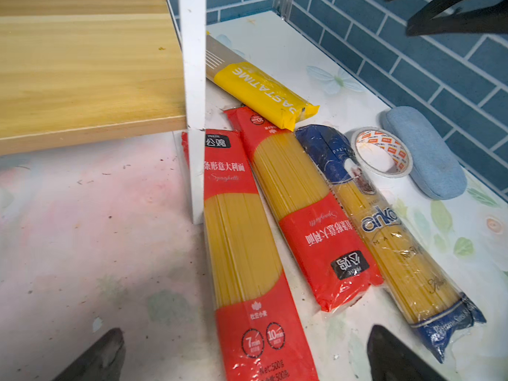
The forward distance from the fingertips along the gripper's axis to the tape roll at x=369, y=138 is 318 mm.
Centering the tool tip on the tape roll at x=369, y=138 calls for a sideways translation of 195 mm right.
